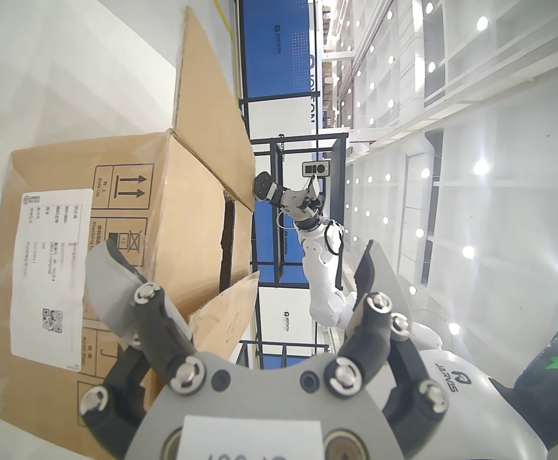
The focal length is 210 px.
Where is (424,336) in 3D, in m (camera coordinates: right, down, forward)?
(0.441, 0.287, 0.559)

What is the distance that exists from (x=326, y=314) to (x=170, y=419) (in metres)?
0.56

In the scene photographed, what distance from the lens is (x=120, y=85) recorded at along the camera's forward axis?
10.77 inches

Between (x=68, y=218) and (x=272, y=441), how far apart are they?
18.8 centimetres

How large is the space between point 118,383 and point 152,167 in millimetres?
126

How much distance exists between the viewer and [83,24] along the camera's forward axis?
205 millimetres

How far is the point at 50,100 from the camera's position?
0.613 feet

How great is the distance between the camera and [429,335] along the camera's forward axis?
1.856 feet

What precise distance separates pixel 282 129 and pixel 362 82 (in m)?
4.44

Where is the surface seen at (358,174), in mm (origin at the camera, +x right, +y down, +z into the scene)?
(2921, -1881, 6540)

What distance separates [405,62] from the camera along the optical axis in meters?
4.07

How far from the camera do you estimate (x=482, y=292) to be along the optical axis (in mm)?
3246

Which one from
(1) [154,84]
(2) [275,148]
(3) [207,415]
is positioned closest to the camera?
(3) [207,415]

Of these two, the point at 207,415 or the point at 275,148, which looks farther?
the point at 275,148

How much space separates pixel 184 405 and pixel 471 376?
580 millimetres

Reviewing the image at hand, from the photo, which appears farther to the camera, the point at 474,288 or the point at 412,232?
the point at 412,232

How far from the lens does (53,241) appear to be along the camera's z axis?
147 mm

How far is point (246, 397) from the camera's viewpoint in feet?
0.18

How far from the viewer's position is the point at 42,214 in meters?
0.15

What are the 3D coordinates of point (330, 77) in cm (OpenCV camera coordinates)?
(175.6, -432.9, 558.6)

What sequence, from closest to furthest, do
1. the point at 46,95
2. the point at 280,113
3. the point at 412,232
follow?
the point at 46,95, the point at 280,113, the point at 412,232

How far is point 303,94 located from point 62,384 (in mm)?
3422
